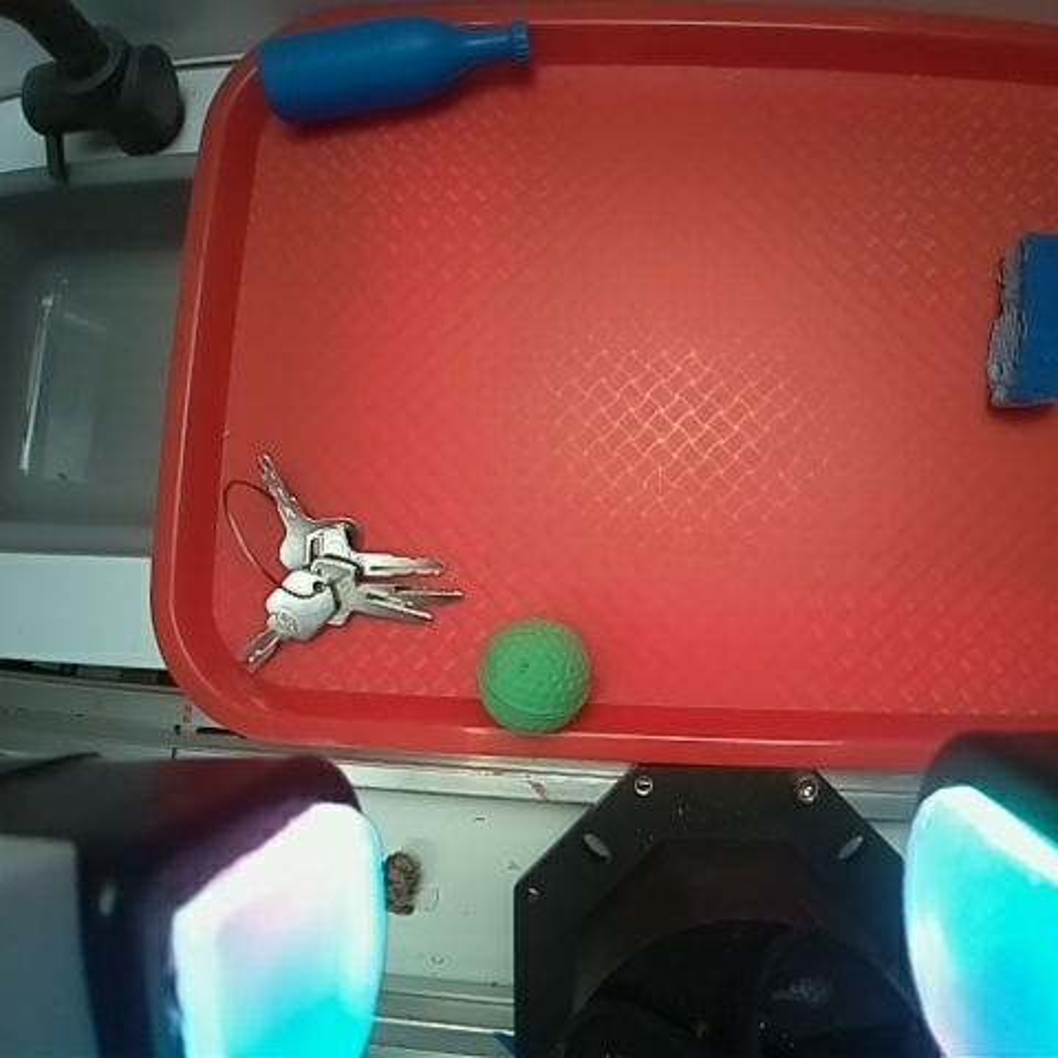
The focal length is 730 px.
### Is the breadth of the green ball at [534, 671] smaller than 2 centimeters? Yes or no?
no

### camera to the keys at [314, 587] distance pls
approx. 28.5 centimeters

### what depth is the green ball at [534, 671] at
approx. 26.0 centimeters

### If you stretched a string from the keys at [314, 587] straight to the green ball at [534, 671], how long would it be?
approx. 9.8 centimeters

